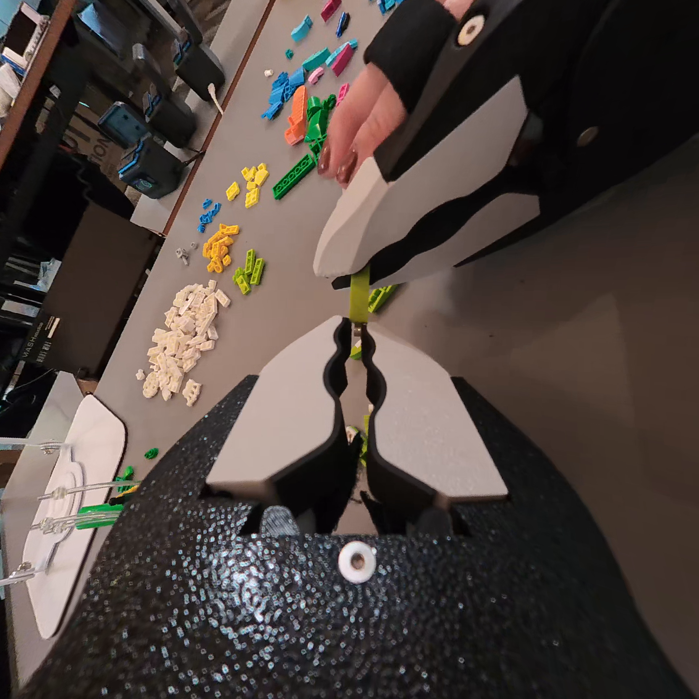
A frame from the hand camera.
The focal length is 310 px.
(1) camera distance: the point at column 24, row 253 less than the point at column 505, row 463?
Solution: No
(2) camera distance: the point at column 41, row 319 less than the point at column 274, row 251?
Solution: No
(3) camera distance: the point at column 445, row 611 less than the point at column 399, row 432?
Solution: Yes
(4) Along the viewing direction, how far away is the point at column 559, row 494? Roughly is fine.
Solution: ~6 centimetres
